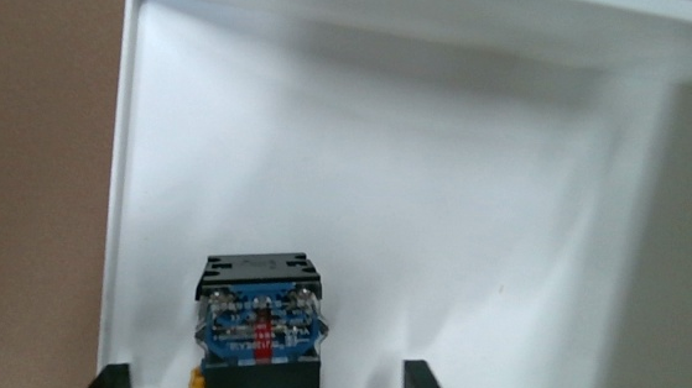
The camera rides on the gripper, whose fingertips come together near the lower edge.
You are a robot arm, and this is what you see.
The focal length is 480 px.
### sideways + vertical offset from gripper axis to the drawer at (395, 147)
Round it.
right 4 cm, then up 8 cm

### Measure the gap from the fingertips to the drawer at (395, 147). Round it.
9 cm

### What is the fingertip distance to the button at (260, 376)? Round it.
3 cm

